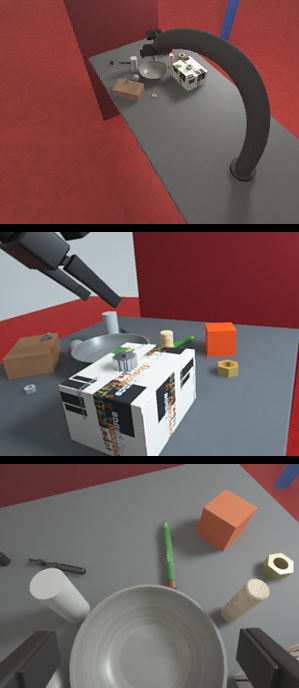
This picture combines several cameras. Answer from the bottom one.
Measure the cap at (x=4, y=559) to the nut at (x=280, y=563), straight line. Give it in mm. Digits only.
403
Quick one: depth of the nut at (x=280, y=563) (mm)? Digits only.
277
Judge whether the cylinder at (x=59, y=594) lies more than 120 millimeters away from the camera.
Yep
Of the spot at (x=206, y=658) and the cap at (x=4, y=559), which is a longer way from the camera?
cap at (x=4, y=559)
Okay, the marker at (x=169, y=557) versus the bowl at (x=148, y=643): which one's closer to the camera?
bowl
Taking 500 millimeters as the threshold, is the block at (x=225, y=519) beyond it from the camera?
Nope
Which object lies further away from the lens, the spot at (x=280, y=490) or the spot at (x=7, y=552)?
spot at (x=280, y=490)
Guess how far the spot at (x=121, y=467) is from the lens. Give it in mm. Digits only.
548
